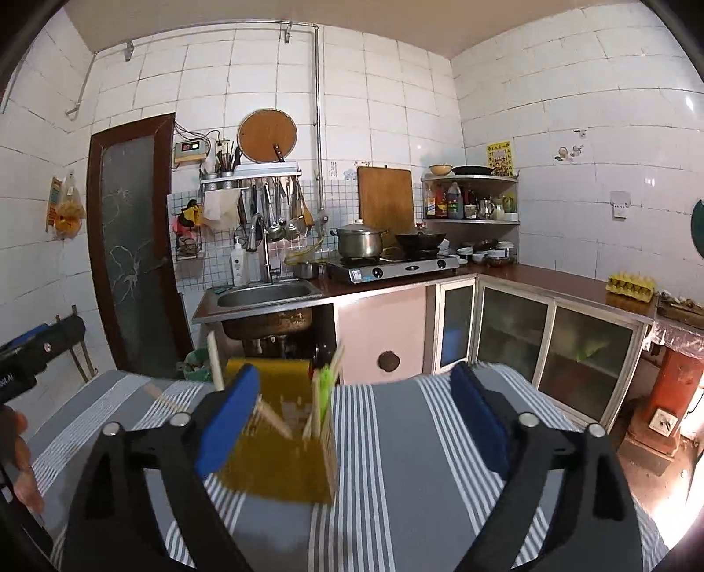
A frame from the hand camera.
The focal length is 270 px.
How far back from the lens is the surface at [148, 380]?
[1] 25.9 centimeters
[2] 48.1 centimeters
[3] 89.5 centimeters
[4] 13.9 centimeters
[2]
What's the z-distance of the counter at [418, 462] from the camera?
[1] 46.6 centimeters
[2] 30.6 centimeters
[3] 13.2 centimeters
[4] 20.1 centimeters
[2]
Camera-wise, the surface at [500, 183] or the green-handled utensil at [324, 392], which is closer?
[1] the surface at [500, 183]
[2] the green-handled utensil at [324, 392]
[2]
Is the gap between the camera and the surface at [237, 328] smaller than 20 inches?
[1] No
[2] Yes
[1]
